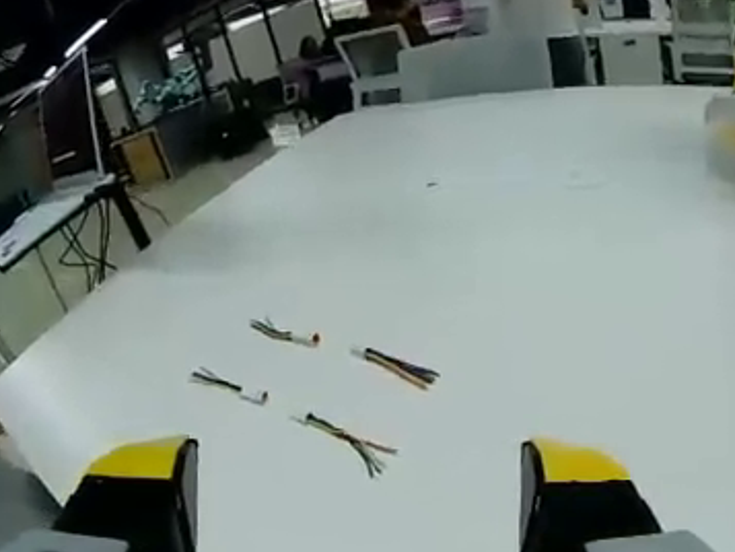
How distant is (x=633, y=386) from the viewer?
0.258 metres

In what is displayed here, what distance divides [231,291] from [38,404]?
0.982 ft

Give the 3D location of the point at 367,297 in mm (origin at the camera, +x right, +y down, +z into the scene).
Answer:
(0, 22, 437)

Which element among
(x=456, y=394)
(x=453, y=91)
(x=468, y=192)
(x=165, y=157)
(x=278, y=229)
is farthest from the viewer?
(x=165, y=157)

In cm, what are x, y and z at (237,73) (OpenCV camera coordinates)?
(-171.2, -269.2, 516.6)

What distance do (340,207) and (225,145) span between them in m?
4.838

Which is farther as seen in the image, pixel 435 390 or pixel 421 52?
pixel 421 52

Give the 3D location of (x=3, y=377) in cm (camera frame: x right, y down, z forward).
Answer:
(-55.6, 16.6, 48.3)

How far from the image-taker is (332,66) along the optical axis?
14.331 ft

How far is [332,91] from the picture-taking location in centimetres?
449.3

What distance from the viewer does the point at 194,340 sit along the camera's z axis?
44.9cm

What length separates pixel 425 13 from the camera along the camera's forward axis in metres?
3.024

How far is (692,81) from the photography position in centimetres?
208.9

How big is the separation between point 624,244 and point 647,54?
2.762 m

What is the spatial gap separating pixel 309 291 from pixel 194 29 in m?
5.921

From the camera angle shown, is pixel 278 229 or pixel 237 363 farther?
pixel 278 229

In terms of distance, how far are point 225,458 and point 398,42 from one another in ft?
8.112

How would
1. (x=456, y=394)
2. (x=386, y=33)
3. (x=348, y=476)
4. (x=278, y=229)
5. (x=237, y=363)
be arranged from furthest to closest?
(x=386, y=33)
(x=278, y=229)
(x=237, y=363)
(x=456, y=394)
(x=348, y=476)

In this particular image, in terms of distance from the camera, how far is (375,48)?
2.324 meters

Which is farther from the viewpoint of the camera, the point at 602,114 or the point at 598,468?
the point at 602,114

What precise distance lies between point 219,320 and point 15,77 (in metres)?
6.267

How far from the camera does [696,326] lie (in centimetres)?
27.4

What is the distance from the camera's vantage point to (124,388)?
0.405m
